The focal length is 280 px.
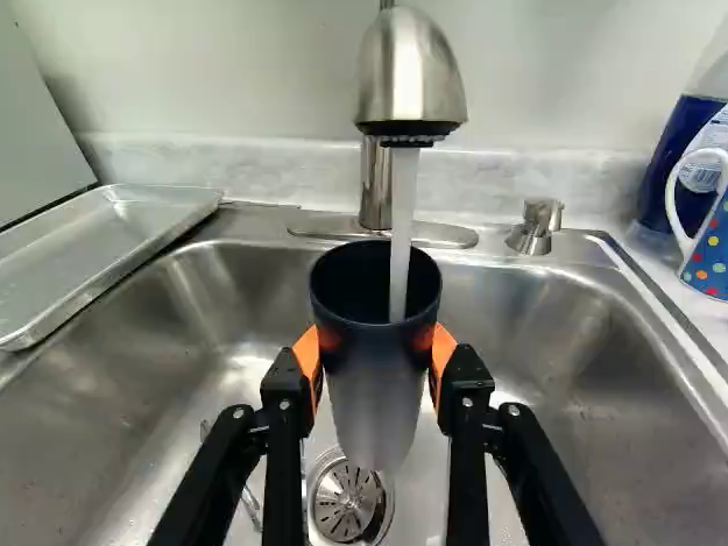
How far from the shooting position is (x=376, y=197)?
332 millimetres

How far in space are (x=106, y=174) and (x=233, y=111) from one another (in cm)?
27.5

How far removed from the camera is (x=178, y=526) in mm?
79

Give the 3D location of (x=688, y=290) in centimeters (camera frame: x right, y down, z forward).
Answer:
(35.0, 1.9, 27.8)

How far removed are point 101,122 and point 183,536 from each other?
2.138 feet

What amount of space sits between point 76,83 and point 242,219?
0.354 meters

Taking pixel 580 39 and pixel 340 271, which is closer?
pixel 340 271

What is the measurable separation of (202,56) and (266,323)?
38.7 centimetres

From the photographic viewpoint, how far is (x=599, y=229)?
15.12 inches

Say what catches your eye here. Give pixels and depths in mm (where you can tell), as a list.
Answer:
- mug (714, 246)
- sink (549, 380): 345 mm
- cup (370, 380): 136 mm
- faucet (411, 77): 115 mm
- drain (348, 502): 321 mm

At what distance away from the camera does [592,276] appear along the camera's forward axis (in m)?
0.305

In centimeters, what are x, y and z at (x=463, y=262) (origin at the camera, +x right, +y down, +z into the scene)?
(12.1, -1.2, 33.7)

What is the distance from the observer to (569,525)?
0.074 meters

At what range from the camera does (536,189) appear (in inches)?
15.44

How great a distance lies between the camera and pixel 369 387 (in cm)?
13.9

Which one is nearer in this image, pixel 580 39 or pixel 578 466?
pixel 578 466

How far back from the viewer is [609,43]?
0.314 meters

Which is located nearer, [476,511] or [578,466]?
[476,511]
